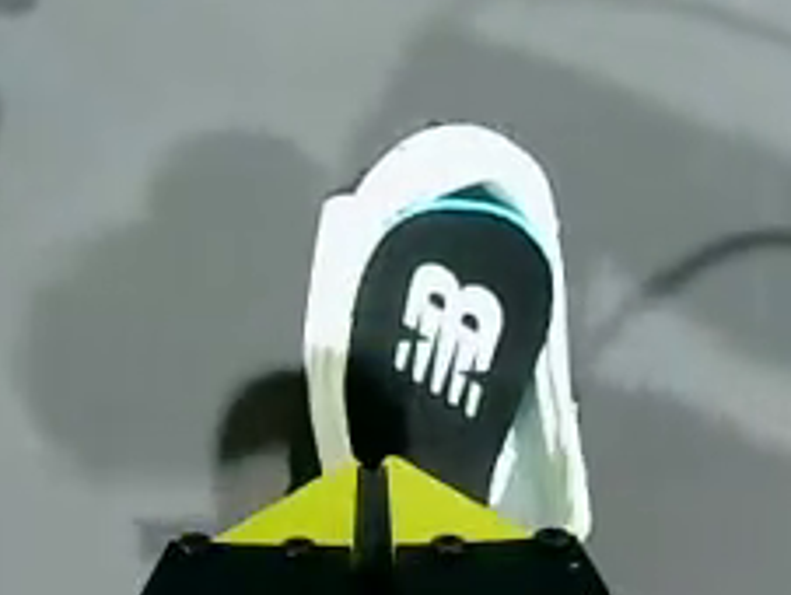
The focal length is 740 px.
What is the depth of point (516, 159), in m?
0.201
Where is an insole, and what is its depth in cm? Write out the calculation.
Pixel: (453, 299)
Edge pixels: (356, 306), (534, 369)
Span in the image = sqrt((534 - 356)**2 + (369 - 306)**2) = 189 px
Real span ~ 5.9 cm
Distance = focal length * real span / span in the image = 740 * 5.9 / 189 = 23.1 cm
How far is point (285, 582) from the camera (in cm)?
7.2
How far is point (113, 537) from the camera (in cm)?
27.8
